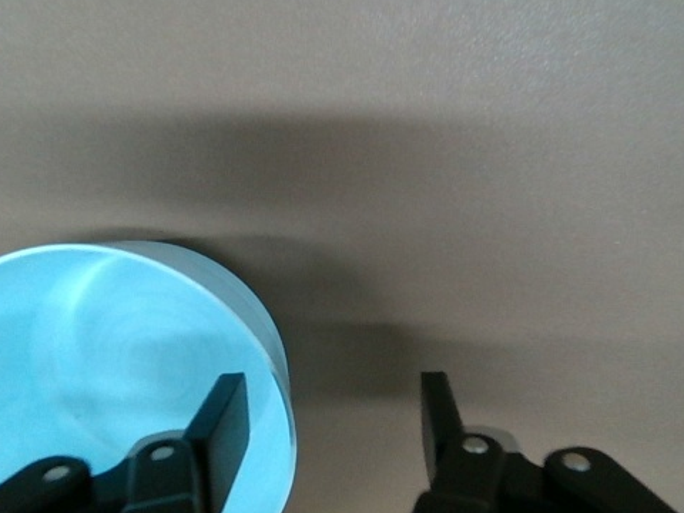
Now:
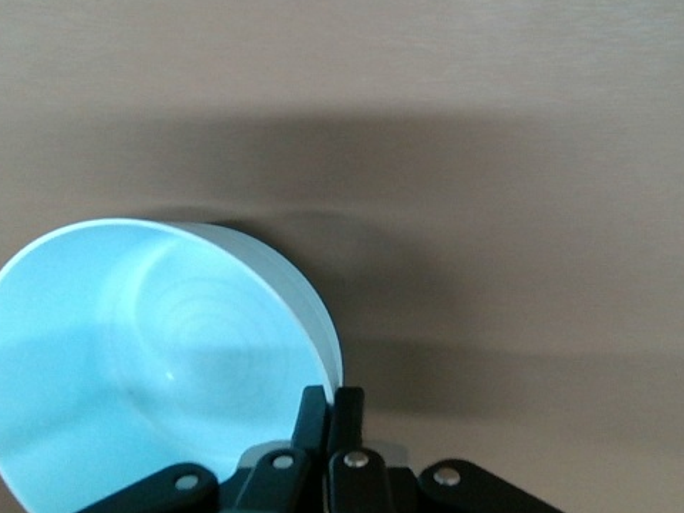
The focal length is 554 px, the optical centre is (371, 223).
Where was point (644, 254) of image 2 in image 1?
[521, 269]
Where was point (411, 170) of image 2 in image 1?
[314, 188]
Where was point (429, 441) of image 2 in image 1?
[330, 443]
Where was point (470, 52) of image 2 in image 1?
[368, 83]
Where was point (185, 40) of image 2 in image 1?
[103, 60]
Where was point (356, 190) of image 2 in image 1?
[263, 206]
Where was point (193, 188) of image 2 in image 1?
[106, 200]
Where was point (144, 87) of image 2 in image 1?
[61, 102]
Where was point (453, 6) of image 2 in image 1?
[353, 42]
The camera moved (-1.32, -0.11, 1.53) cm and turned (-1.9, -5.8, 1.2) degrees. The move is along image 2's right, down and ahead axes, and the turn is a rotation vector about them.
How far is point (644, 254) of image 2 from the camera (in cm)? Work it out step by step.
Same point in image 1: (521, 269)
Lens distortion: small
With the camera's turn undone = (521, 269) rotated by (1.9, 5.8, -1.2) degrees = (583, 248)
Parallax in x = 583 - 644 = -61 px
Pixels from centre = 583 - 371 = 212 px
Depth = (focal length · move right - pixels from centre · move ahead) / parallax = (554 · (-1.32) - 212 · 1.53) / (-61) = (-731.28 - 324.36) / (-61) = -1055.64 / (-61) = 17.3 cm
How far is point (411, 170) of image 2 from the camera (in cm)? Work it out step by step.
Same point in image 1: (314, 188)
Lens distortion: small
With the camera's turn undone = (314, 188) rotated by (1.9, 5.8, -1.2) degrees = (369, 170)
Parallax in x = 369 - 411 = -42 px
Pixels from centre = 369 - 371 = -2 px
Depth = (focal length · move right - pixels from centre · move ahead) / parallax = (554 · (-1.32) - (-2) · 1.53) / (-42) = (-731.28 - (-3.06)) / (-42) = -728.22 / (-42) = 17.3 cm
